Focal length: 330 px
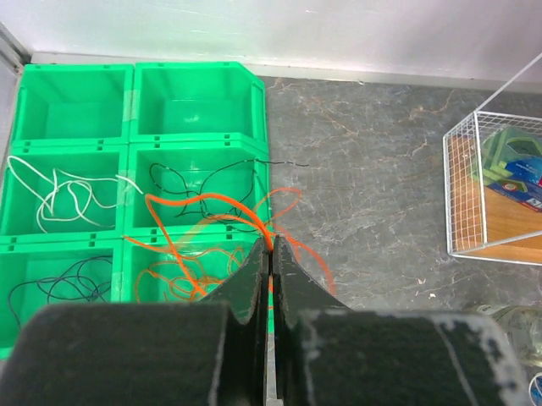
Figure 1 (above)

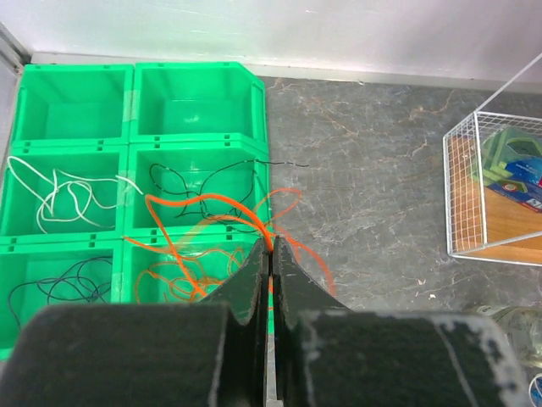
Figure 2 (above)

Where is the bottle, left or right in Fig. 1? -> Right.
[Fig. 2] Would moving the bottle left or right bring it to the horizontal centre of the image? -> Left.
